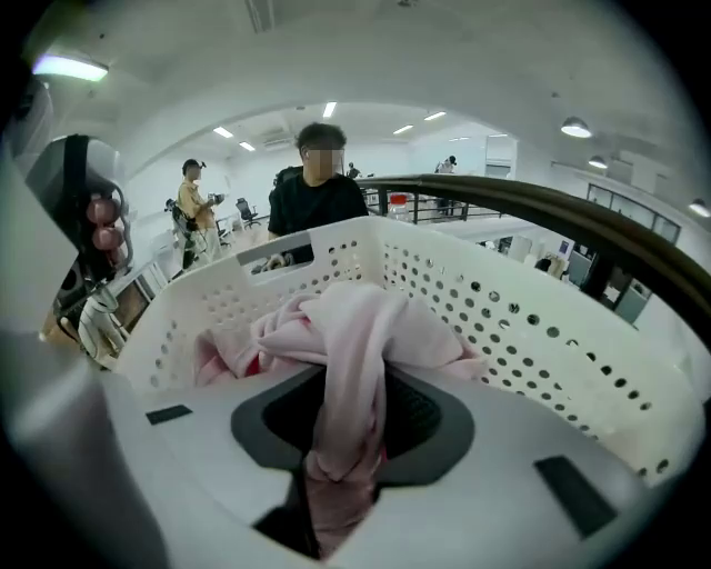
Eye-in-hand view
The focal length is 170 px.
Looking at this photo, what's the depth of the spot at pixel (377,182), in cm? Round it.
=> 90cm
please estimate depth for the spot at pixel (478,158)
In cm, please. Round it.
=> 343cm
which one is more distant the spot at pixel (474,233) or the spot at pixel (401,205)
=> the spot at pixel (474,233)
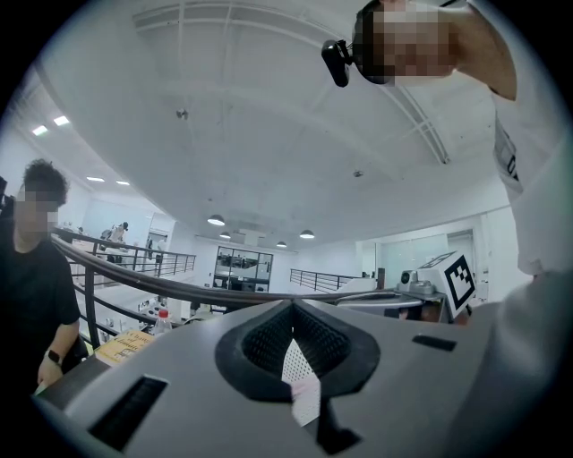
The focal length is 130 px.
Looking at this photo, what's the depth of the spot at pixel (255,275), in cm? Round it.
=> 728cm
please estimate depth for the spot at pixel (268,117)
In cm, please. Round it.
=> 203cm
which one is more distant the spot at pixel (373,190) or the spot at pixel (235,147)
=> the spot at pixel (373,190)
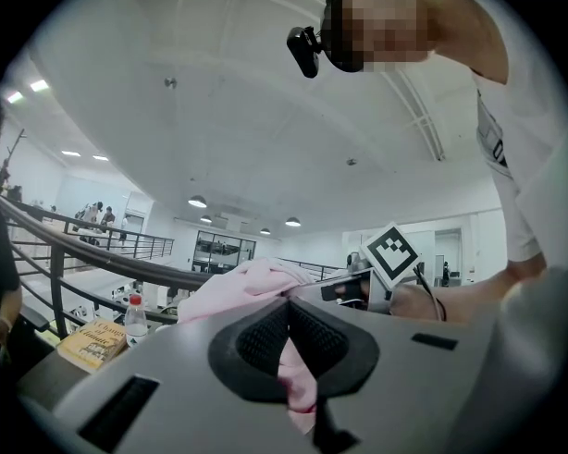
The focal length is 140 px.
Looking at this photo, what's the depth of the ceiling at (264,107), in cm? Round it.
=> 207cm
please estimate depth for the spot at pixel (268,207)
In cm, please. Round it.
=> 571cm
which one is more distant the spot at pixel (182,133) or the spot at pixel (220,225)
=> the spot at pixel (220,225)
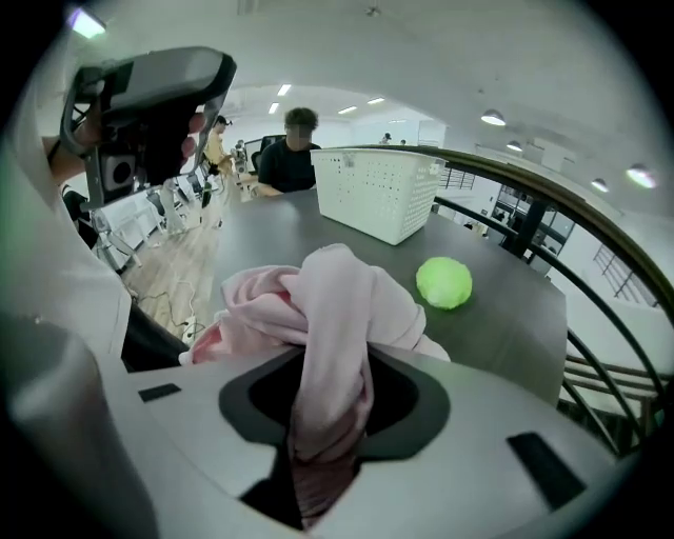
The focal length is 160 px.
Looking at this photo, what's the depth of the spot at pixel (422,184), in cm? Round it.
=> 31cm
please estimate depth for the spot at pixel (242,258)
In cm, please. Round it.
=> 35cm
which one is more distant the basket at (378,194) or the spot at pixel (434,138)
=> the spot at pixel (434,138)
